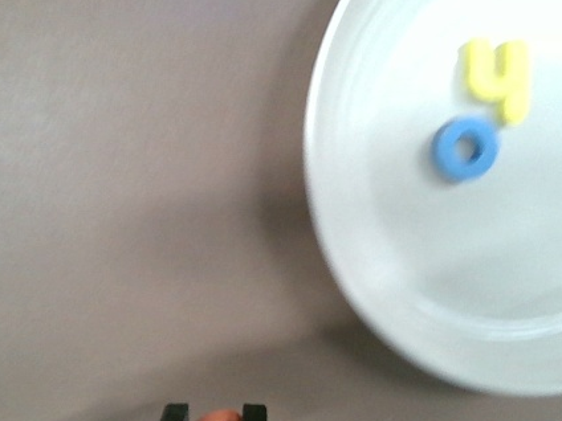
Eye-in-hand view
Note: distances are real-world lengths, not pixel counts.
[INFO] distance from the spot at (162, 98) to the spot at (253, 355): 11.0 cm
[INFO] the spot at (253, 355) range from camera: 21.2 cm
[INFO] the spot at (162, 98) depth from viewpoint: 19.9 cm
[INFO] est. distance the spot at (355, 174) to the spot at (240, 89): 5.6 cm
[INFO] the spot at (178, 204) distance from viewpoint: 20.3 cm
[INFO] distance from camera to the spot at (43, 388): 20.0 cm
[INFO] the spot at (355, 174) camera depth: 20.3 cm
